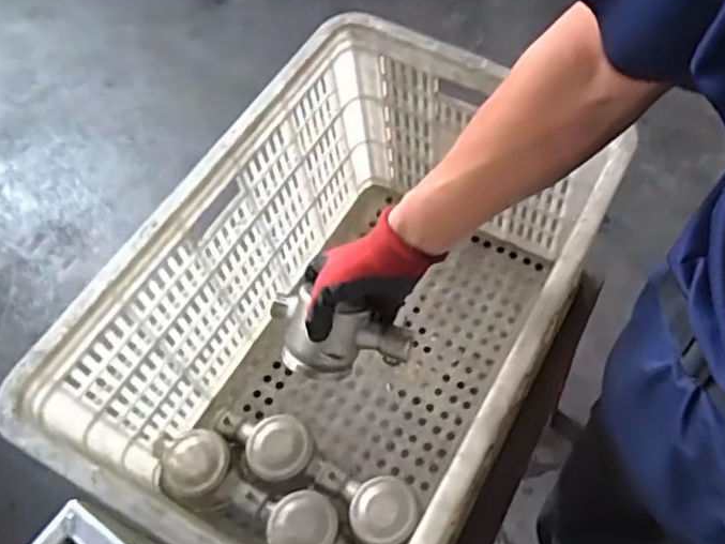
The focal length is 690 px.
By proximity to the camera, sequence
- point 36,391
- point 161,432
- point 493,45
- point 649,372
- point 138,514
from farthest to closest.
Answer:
point 493,45
point 161,432
point 36,391
point 138,514
point 649,372

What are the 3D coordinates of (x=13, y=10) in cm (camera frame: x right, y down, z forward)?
(-109.0, -83.1, 228.0)

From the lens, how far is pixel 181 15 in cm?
226.0

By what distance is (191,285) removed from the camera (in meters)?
0.77

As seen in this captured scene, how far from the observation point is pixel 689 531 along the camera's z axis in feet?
1.62

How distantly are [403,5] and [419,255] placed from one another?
180.1 centimetres

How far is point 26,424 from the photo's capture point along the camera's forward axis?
594mm

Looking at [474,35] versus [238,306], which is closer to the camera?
[238,306]

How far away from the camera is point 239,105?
208.2 cm

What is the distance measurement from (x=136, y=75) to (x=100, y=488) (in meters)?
1.80

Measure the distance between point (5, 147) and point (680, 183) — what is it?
1903 millimetres

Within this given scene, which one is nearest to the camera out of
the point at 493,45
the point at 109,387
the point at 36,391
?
the point at 36,391

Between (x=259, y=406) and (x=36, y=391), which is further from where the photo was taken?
(x=259, y=406)

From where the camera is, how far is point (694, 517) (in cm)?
47.6

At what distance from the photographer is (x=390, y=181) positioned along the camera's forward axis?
3.424ft

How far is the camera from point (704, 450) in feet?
1.43

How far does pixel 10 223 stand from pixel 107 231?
263mm

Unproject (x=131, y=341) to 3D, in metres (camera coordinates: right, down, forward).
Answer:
(-0.227, 0.067, 0.721)

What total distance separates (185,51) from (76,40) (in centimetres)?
36.1

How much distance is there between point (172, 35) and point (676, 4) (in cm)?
213.3

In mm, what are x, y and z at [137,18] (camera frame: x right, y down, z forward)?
(-704, -807, 2249)

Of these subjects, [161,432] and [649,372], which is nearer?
[649,372]

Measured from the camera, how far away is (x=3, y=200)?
198.5 cm
